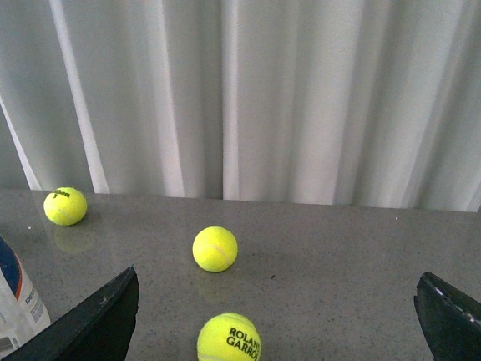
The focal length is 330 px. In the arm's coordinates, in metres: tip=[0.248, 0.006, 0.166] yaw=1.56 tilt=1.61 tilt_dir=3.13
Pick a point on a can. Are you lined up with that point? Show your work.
Can: pixel (2, 292)
Going straight down, the gripper lands: below the image
Offset right in the image ~ -0.209 m
Offset up in the image ~ 0.126 m
Image right, in the arm's axes = (cos(yaw), sin(yaw)) = (cos(1.56), sin(1.56)) = (0.011, 1.000)
Image up, in the arm's axes = (-sin(yaw), cos(yaw)) = (-1.000, 0.011)
Move = offset right * image right + offset up * image up = -0.209 * (0.011, 1.000) + 0.126 * (-1.000, 0.011) = (-0.128, -0.208) m
New position = tip + move = (0.248, 0.006) + (-0.128, -0.208) = (0.120, -0.202) m
Length of the move = sqrt((-0.128)**2 + (-0.208)**2) = 0.244 m
Lined up (within 0.02 m)? 0.244 >= 0.02, so no
